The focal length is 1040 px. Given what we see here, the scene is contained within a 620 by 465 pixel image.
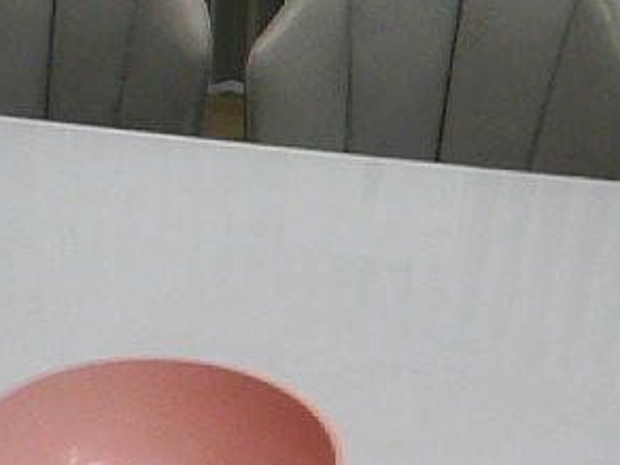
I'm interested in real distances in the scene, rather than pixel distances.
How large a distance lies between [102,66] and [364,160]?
22.96 inches

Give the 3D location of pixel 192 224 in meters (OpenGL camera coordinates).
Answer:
(-0.084, 0.006, -0.742)

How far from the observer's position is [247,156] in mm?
904

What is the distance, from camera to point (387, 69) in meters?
1.336

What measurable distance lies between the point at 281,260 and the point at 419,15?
28.52 inches

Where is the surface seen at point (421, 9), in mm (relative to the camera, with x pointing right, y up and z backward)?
(138, 276, -1337)

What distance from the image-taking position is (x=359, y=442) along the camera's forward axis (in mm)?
486

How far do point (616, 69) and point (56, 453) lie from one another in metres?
0.983

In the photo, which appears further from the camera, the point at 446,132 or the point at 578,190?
the point at 446,132

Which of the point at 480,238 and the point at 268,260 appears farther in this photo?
the point at 480,238

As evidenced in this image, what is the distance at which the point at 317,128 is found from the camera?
1.297 m

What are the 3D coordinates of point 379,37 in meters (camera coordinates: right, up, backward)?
(0.085, 0.242, -1.329)

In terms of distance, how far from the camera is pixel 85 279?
639 millimetres

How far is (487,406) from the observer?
528 mm

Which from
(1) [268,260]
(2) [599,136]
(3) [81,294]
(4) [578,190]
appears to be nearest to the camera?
(3) [81,294]

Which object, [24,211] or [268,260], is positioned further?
[24,211]

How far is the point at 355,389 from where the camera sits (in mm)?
534

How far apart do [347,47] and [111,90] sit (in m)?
0.314

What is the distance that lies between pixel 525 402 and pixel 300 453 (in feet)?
0.566

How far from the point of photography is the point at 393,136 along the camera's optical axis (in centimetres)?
134.9

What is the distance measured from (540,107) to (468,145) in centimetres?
9.8

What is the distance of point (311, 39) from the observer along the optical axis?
4.211 ft

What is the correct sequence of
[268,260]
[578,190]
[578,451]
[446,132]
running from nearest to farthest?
[578,451]
[268,260]
[578,190]
[446,132]
